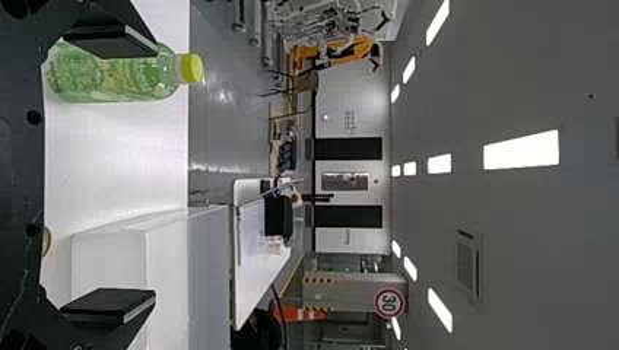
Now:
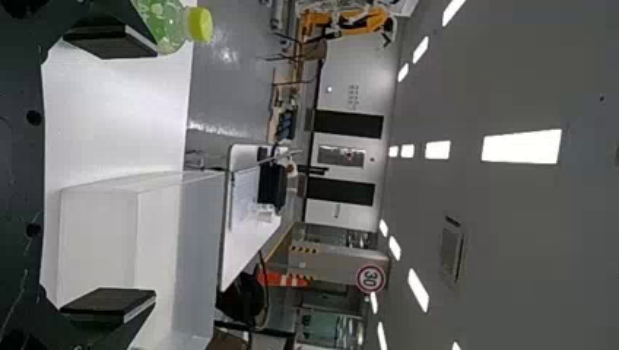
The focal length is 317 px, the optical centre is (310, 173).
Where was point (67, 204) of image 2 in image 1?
[78, 248]
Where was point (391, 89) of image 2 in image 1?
[386, 110]
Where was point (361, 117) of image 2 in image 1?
[360, 141]
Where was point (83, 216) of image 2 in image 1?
[93, 259]
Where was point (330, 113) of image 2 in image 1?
[329, 140]
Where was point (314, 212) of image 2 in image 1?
[324, 240]
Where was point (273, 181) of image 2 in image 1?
[279, 212]
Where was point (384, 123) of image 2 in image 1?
[383, 144]
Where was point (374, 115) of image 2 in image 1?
[373, 138]
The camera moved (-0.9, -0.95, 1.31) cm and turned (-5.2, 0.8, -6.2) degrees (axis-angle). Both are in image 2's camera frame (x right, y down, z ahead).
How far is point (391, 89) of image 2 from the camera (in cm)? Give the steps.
Match in image 1: (386, 110)
Lens distortion: small
Without the rotation = (386, 110) rotated by (5.2, -0.8, 6.2) degrees = (391, 88)
Parallax in y = 88 − 89 = -1 px, too small to triangulate
Depth by eye ≈ 816.3 cm
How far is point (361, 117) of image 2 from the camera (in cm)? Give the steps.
Match in image 1: (360, 141)
Lens distortion: small
Without the rotation = (360, 141) rotated by (5.2, -0.8, 6.2) degrees = (361, 117)
Parallax in x = 361 − 361 = 0 px, too small to triangulate
Depth by eye ≈ 803.8 cm
